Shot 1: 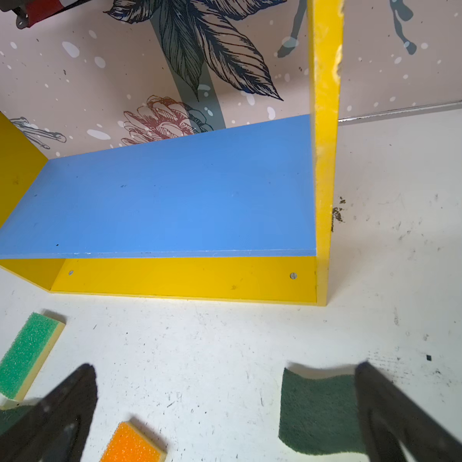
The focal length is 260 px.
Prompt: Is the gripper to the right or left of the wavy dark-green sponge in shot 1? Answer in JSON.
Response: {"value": "left"}

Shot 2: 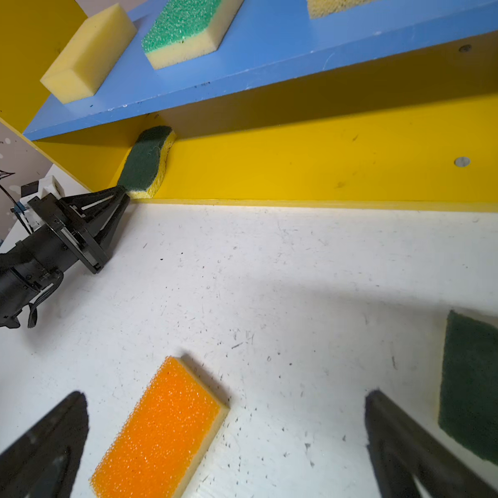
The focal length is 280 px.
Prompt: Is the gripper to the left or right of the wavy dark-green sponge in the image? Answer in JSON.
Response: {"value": "right"}

